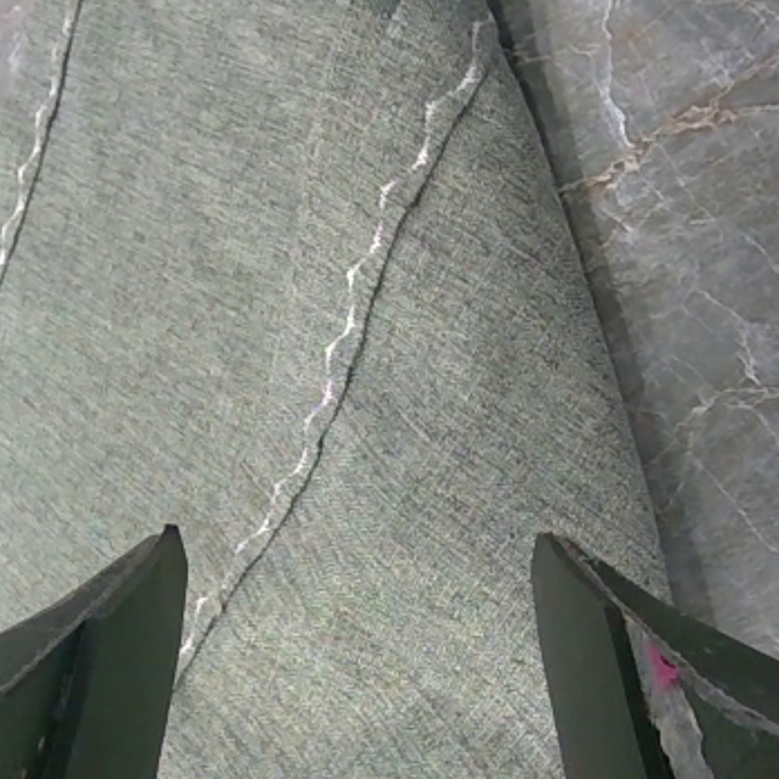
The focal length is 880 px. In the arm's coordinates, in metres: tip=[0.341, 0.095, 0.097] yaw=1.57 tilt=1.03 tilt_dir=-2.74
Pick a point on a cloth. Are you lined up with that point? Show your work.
Cloth: at (271, 310)
Going straight down, the gripper lands at: (526, 530)
Offset right in the picture ≈ -0.085 m
Offset up in the picture ≈ 0.064 m
Picture right, in the arm's axes = (cos(yaw), sin(yaw)) = (cos(1.57), sin(1.57)) = (0.001, 1.000)
Picture up, in the arm's axes = (-sin(yaw), cos(yaw)) = (-1.000, 0.001)
Move = offset right · picture right + offset up · picture up = -0.085 · (0.001, 1.000) + 0.064 · (-1.000, 0.001) = (-0.064, -0.085) m
Goal = tip + move = (0.341, 0.095) + (-0.064, -0.085) = (0.277, 0.010) m
Distance to move = √((-0.064)² + (-0.085)²) = 0.106 m
Lined up (within 0.02 m)? 0.106 ≥ 0.02, so no
